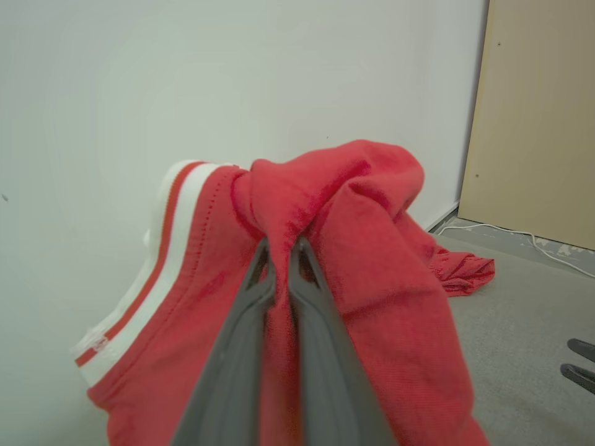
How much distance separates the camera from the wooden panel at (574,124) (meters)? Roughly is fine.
About 0.90 m.
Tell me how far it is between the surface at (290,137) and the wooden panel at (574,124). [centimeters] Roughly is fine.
About 90 cm.
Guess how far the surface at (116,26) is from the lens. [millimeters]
About 322 mm.
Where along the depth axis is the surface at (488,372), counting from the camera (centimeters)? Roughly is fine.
About 35 cm.
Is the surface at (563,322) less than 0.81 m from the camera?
Yep.
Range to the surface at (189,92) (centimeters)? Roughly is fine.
About 42 cm.
